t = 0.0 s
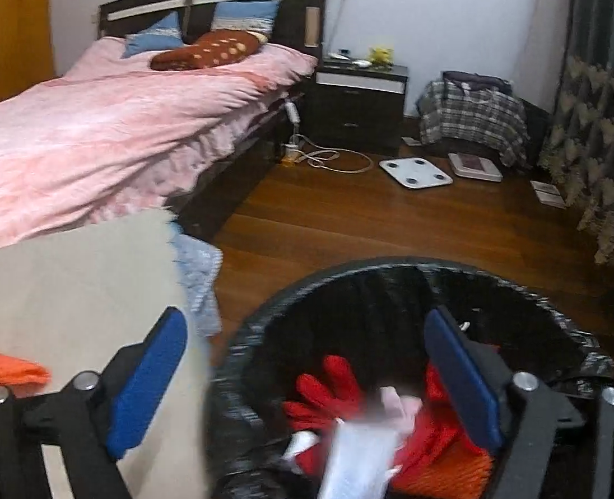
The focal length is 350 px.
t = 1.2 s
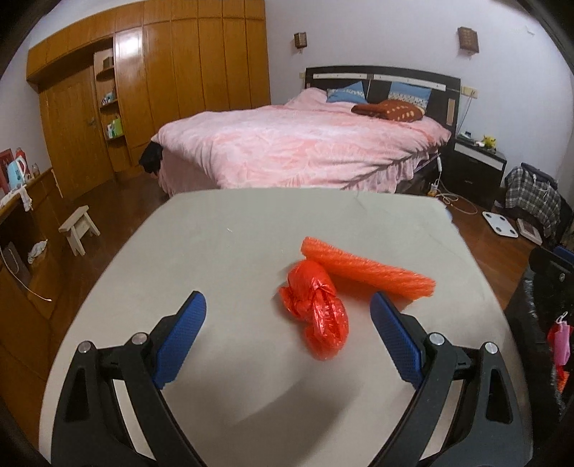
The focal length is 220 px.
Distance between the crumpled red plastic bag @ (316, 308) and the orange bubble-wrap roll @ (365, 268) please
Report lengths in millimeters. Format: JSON {"value_mm": 55}
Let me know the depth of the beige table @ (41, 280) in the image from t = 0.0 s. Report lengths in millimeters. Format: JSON {"value_mm": 323}
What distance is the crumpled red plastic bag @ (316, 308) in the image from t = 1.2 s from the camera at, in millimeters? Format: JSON {"value_mm": 169}
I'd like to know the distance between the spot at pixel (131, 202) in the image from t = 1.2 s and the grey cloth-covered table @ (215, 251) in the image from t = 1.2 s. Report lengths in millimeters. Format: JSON {"value_mm": 2042}
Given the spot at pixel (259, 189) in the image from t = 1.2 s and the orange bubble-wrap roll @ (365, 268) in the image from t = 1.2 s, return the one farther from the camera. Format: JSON {"value": "spot at pixel (259, 189) in the image from t = 1.2 s"}
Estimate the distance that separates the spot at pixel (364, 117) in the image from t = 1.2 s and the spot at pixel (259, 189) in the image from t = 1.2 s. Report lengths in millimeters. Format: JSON {"value_mm": 1261}
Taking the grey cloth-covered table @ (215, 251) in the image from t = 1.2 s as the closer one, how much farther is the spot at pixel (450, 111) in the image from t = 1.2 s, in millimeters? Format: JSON {"value_mm": 1069}
